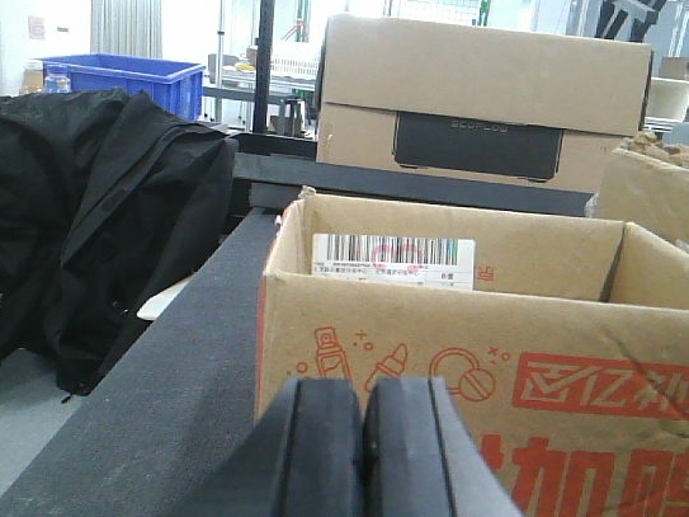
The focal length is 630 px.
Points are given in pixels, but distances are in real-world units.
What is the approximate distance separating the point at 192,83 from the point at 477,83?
1.010m

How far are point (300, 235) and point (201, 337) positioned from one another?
0.216 metres

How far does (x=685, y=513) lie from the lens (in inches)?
10.14

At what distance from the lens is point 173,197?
3.513ft

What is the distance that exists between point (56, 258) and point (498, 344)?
102.3 cm

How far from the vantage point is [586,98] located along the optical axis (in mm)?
899

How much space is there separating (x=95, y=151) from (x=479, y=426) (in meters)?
0.986

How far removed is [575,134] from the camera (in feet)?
3.007

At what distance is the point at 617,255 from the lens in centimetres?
37.1

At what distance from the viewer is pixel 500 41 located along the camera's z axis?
2.856 ft

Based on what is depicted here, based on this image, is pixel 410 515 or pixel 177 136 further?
pixel 177 136

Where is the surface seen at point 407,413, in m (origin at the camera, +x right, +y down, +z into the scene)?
(0.009, 0.022, 0.089)

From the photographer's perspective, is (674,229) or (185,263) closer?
(674,229)

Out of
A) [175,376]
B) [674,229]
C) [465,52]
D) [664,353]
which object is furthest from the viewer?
[465,52]

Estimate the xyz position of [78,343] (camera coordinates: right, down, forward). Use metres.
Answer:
(-0.452, 0.144, 1.078)

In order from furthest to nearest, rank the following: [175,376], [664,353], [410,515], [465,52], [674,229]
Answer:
1. [465,52]
2. [175,376]
3. [674,229]
4. [664,353]
5. [410,515]

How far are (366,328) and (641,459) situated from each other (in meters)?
0.121

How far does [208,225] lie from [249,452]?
1.017 m

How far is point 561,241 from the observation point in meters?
0.367

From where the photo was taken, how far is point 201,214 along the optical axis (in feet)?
3.488

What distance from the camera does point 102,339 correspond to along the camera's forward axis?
1079mm

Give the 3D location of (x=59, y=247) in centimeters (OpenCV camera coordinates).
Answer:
(-49.5, -2.0, 109.8)

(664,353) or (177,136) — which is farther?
(177,136)
